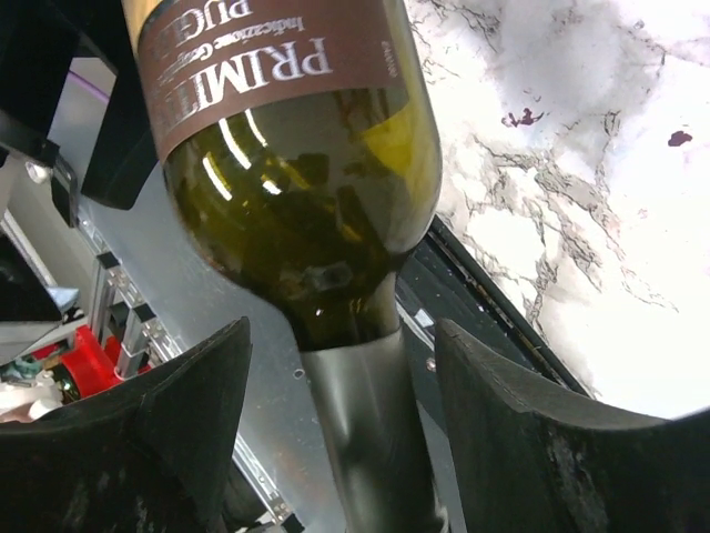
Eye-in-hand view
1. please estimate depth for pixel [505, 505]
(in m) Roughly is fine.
0.08 m
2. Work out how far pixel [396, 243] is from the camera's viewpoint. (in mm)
105 mm
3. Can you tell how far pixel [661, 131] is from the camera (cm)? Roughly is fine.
23 cm
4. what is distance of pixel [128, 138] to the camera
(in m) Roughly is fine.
0.15 m
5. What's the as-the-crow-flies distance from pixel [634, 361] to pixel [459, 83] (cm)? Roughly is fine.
21 cm
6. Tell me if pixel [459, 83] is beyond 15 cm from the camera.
yes
